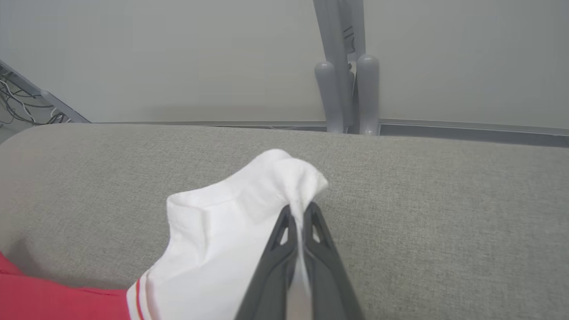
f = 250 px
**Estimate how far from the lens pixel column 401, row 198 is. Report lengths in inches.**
Approx. 7.9 inches.

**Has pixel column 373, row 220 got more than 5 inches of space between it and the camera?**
Yes.

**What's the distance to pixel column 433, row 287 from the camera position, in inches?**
Approx. 6.2 inches.

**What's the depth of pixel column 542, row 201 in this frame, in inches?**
Approx. 6.7 inches.

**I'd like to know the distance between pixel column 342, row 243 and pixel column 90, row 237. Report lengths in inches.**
Approx. 10.1 inches.

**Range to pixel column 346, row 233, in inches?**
Approx. 7.6 inches.

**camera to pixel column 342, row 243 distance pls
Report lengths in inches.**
Approx. 7.5 inches.

